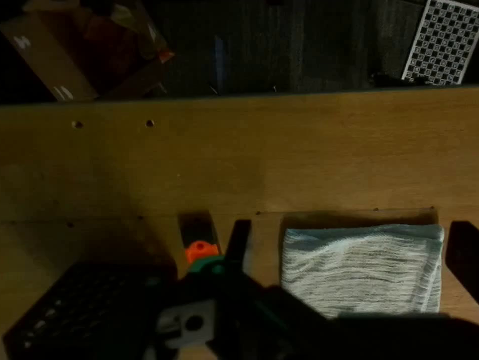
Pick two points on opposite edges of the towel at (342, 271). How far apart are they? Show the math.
Physical size ≈ 19.7 cm
Edge pixels: (281, 275), (440, 267)
Size in the image = √((440 - 281)² + (275 - 267)²) = 159 px
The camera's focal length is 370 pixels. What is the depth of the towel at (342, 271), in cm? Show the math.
Distance = focal length · physical size / size in the image = 370 · 19.7 / 159 = 45.8 cm
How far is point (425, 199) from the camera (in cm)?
44.7
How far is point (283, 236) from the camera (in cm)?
46.6
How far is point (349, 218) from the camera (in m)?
0.456
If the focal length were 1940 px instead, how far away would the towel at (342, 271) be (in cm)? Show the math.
Distance = focal length · physical size / size in the image = 1940 · 19.7 / 159 = 240.4 cm
